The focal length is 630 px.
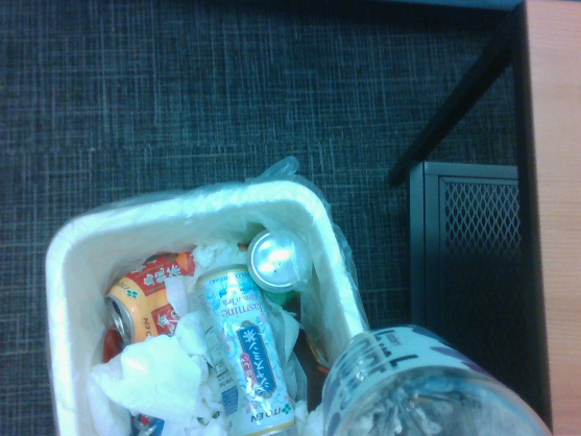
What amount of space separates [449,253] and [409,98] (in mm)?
267

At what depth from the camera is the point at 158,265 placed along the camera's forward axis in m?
0.624

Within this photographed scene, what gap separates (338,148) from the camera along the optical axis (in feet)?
3.086

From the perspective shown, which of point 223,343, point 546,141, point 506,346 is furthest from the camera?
point 506,346

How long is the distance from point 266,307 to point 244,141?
382 millimetres

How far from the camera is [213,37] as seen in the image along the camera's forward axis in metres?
0.952

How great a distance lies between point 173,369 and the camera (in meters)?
0.579

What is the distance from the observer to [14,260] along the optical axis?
871mm

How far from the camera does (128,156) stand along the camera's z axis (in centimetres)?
90.9

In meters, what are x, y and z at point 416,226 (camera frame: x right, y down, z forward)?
(0.167, 0.012, 0.832)

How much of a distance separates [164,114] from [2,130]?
22.3 centimetres

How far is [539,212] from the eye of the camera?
0.427 m

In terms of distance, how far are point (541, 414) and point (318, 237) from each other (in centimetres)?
21.1

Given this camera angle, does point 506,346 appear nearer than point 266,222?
No

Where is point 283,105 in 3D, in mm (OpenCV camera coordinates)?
(-11, -167, 942)

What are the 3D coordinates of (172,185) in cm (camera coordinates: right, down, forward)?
(-16.8, -4.7, 91.0)

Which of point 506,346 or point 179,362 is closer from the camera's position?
point 179,362

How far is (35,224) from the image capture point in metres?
0.882

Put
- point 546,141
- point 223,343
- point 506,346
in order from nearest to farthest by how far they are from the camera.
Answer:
point 546,141, point 223,343, point 506,346

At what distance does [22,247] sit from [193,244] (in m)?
0.377

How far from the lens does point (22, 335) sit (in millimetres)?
851

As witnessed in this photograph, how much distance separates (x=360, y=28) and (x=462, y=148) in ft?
0.793
